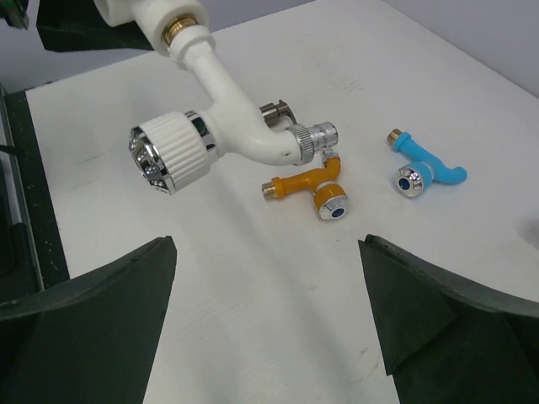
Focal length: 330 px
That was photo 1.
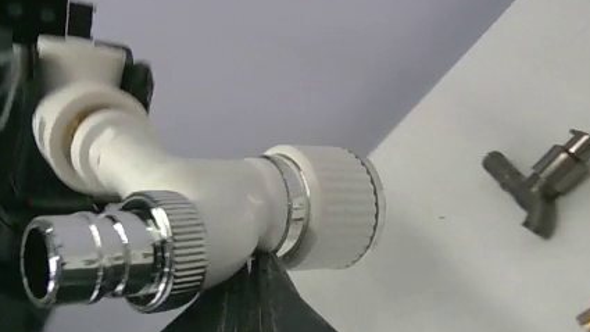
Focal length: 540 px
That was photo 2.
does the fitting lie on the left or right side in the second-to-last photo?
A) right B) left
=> A)
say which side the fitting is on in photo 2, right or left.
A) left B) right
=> A)
